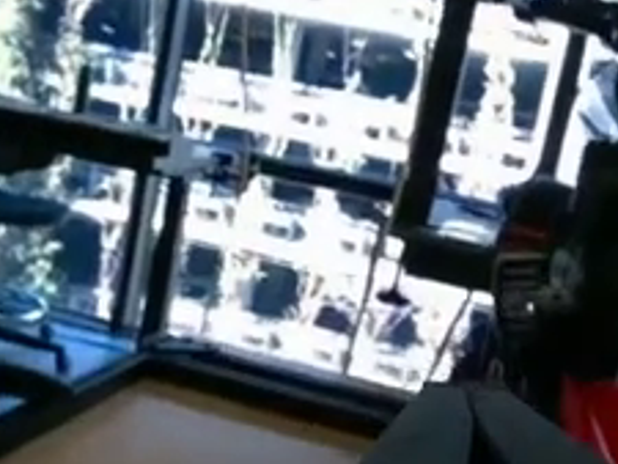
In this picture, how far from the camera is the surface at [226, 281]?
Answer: 3.3 m
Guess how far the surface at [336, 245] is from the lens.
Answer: 3.2 m
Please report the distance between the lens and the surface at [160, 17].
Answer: 3.4 m
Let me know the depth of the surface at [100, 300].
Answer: 3.4 m
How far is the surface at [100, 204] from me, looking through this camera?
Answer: 3.4 m
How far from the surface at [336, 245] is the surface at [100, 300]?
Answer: 0.9 m
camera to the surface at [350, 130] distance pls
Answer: 3.2 m
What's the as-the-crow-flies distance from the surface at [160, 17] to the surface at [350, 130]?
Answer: 0.8 m
